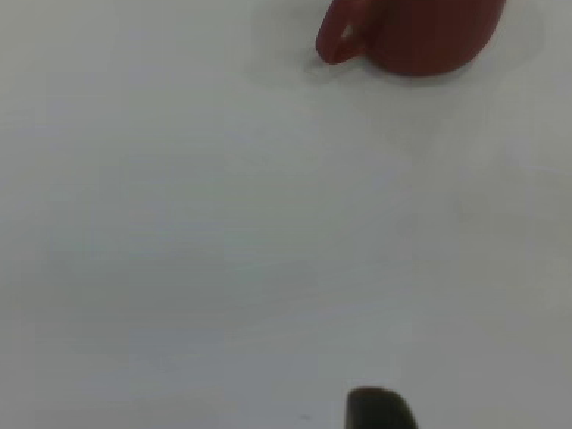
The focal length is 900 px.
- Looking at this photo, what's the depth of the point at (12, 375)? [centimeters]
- 48.0 centimeters
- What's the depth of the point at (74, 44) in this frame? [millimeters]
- 584 millimeters
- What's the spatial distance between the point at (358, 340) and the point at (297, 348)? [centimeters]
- 3.5 centimeters
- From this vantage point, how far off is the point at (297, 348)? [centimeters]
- 50.3 centimeters
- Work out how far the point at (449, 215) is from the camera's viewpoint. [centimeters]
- 55.2 centimeters
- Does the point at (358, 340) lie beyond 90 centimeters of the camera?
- no
